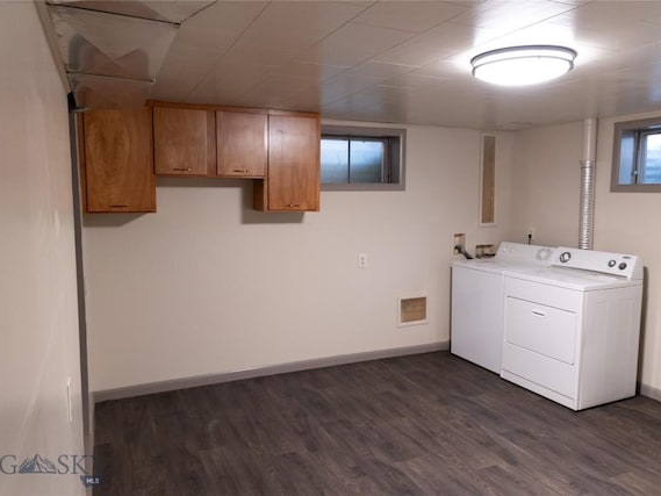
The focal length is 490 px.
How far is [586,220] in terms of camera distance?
165 inches

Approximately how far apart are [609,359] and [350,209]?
2364 millimetres

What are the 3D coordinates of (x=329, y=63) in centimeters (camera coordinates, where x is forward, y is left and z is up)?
(242, 1, 91)

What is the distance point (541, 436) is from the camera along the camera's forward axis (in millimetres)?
3211

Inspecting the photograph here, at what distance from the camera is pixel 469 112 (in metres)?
3.86

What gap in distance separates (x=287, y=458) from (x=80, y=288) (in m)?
1.52

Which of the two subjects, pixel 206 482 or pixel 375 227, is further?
pixel 375 227

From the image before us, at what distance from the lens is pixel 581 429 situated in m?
3.30

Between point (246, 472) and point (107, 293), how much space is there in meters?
1.73

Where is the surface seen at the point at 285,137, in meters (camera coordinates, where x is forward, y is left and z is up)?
(3.84, 0.35, 0.86)

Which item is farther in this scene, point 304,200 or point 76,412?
point 304,200

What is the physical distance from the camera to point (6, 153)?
0.73 meters

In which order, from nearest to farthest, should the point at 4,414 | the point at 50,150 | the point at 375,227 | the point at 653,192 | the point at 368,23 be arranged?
the point at 4,414
the point at 50,150
the point at 368,23
the point at 653,192
the point at 375,227

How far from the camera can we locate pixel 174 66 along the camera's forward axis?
2.51 m

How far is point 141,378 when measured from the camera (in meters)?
3.85

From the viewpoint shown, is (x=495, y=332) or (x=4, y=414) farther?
(x=495, y=332)

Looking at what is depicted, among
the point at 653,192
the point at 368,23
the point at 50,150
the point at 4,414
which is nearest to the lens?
the point at 4,414

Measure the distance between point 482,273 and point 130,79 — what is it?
347 centimetres

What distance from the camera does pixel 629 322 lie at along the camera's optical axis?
370 cm

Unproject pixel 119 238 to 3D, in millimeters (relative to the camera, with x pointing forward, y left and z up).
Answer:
(3656, 1555, 68)

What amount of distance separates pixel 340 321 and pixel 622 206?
2.55 metres

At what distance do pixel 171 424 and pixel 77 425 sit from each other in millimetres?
1571

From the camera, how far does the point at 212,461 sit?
2.92 meters
